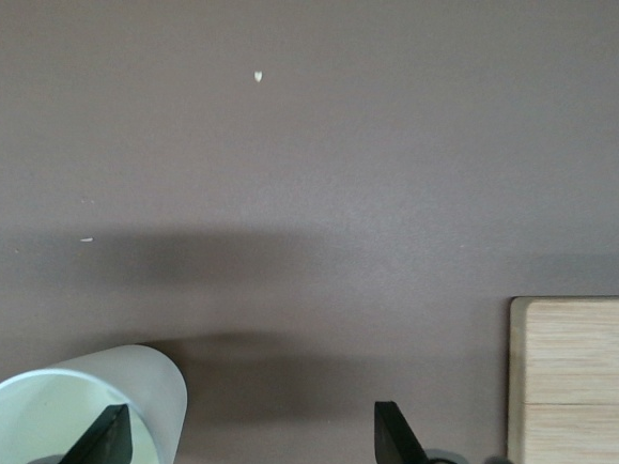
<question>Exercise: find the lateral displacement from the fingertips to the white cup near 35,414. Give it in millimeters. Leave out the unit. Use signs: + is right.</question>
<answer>-97</answer>
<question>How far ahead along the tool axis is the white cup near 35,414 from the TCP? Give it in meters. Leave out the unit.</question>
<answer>0.017</answer>
